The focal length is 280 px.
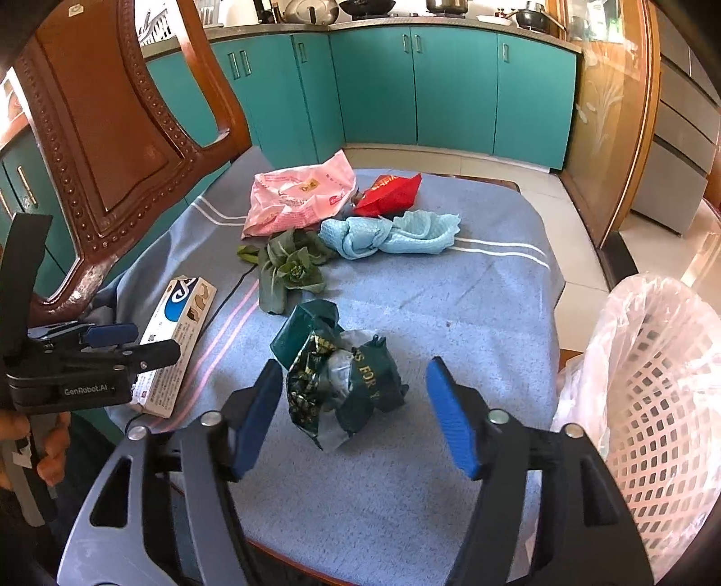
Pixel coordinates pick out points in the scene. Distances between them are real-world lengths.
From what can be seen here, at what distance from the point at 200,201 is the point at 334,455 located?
1.150 feet

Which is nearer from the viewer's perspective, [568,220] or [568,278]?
[568,278]

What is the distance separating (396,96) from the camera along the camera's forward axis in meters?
1.176

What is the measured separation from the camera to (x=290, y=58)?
0.803m

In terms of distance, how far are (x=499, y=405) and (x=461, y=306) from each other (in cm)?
7.7

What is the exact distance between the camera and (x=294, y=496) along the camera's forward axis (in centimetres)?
12.0

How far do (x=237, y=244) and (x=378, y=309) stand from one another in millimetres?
189

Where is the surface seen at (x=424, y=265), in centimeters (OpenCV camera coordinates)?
(5.5, -2.2, 22.3)

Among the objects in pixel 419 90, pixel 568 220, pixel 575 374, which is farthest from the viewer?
pixel 419 90

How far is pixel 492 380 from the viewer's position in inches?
5.86

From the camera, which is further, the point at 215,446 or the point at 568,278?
the point at 568,278

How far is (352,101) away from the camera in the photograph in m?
1.261

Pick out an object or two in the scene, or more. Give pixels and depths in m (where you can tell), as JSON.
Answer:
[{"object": "blue cloth-covered table", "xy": [474, 289], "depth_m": 0.198}, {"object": "lined white basket", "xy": [654, 397]}]

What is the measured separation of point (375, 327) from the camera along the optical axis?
0.191 m

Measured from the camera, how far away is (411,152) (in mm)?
1392

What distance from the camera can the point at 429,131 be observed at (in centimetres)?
128.2

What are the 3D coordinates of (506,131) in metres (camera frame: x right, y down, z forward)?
(0.781, -0.839, 1.113)
